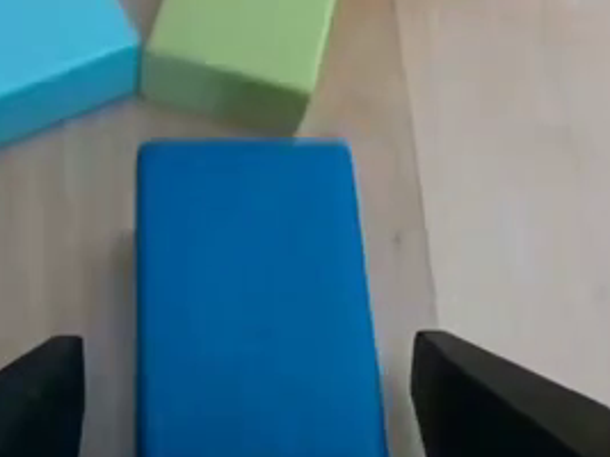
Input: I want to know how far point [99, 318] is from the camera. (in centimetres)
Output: Maybe 11.7 centimetres.
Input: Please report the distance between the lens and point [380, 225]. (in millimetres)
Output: I'd estimate 135 millimetres.
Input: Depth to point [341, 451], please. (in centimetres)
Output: Roughly 9.0 centimetres from the viewpoint.
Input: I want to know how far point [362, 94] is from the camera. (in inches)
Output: It's about 5.7 inches away.
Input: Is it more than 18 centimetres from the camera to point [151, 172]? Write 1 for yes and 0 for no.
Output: 0
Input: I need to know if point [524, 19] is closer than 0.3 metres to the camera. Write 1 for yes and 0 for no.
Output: 1
